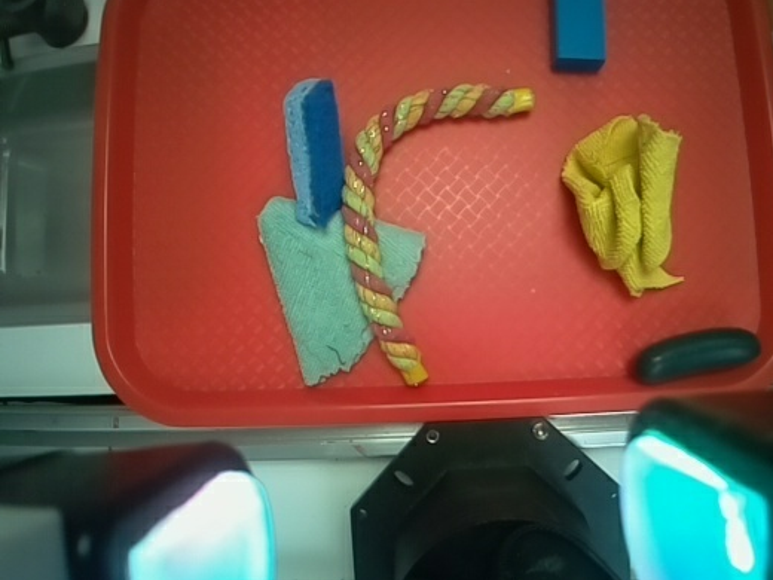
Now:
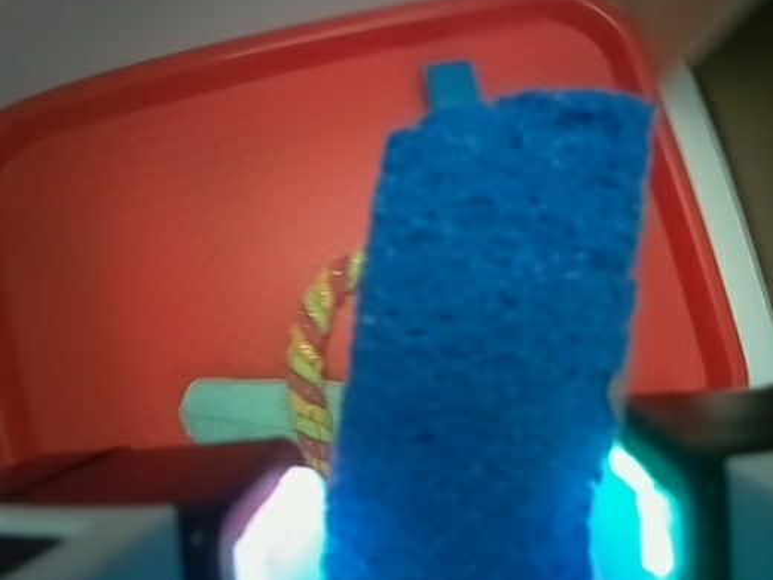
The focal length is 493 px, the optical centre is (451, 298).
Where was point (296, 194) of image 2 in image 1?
[416, 59]
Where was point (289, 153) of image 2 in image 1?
[418, 23]
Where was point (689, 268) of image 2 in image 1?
[765, 211]
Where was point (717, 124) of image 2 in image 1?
out of view
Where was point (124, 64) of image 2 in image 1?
out of view
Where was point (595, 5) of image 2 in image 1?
out of view
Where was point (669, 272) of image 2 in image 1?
[745, 212]
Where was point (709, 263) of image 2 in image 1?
out of view
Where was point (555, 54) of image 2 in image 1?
out of view
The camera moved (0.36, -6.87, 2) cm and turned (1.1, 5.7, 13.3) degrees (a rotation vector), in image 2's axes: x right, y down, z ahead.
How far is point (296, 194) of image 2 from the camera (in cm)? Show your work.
Match in image 1: (416, 59)
Lens distortion: small
With the camera's turn undone = (416, 59) rotated by (-1.1, -5.7, -13.3) degrees = (313, 87)
Parallax in y = 87 - 194 = -107 px
Pixels from centre = 87 - 298 = -211 px
Depth = (focal length · move down - pixels from centre · move ahead) / parallax = (493 · (-6.87) - (-211) · 2) / (-107) = (-3386.91 - (-422)) / (-107) = -2964.91 / (-107) = 27.7 cm
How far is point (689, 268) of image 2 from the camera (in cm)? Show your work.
Match in image 1: (765, 211)
Lens distortion: too large to triangulate
Depth by eye ≈ 28.6 cm
